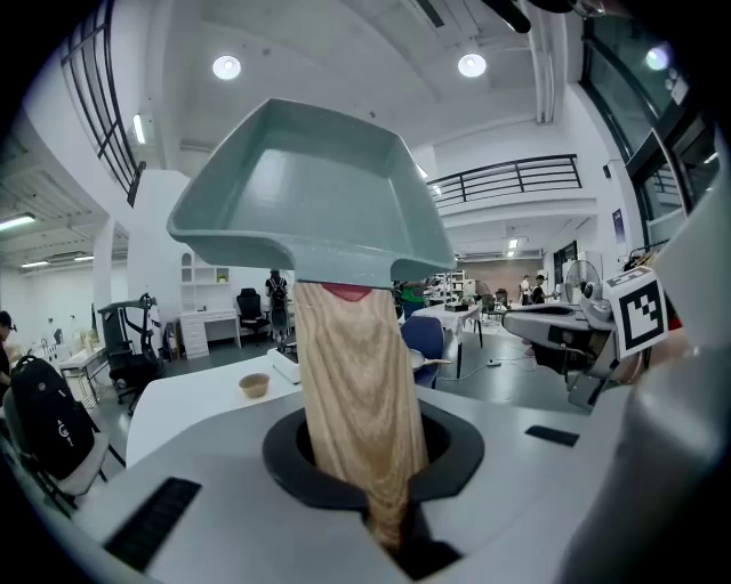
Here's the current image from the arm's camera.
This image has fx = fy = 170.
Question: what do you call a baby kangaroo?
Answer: A joey

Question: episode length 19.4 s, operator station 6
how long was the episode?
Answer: 19.4 s

Question: i need the depth for the small bowl at (255, 383)
I need it in m. No need to be exact.
Answer: 0.5

Question: Please estimate how far the small bowl at (255, 383) lies from the surface at (281, 285). I need it in m. No need to be exact.
Answer: 2.9

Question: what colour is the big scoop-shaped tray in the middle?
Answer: It's a pale grey-green.

Question: Please determine how far apart the surface at (447, 215) and the surface at (218, 388) are. I need it in m. No need to be exact.
Answer: 4.2

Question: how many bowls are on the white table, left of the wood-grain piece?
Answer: There is one bowl there.

Question: I'm wondering how far the surface at (255, 326) is from the surface at (517, 209). I need it in m. No need to be exact.
Answer: 5.6

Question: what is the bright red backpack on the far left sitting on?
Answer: It's black, not red, and it's on a chair.

